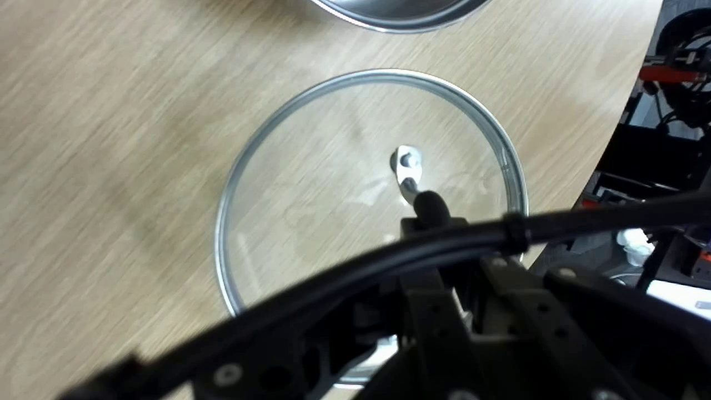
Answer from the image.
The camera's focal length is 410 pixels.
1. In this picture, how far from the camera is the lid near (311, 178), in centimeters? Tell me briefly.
Around 28.3 cm.
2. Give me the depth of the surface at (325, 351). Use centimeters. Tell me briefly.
Maybe 10.5 cm.
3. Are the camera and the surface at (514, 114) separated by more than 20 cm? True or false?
True.
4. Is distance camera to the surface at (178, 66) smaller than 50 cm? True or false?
True.
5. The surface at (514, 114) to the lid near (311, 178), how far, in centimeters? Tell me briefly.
My estimate is 20.3 cm.
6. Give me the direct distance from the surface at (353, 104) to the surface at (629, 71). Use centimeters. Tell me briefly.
Around 31.1 cm, point to point.
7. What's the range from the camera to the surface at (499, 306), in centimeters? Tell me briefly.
It's roughly 10.6 cm from the lens.
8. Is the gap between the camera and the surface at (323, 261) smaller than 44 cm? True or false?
True.
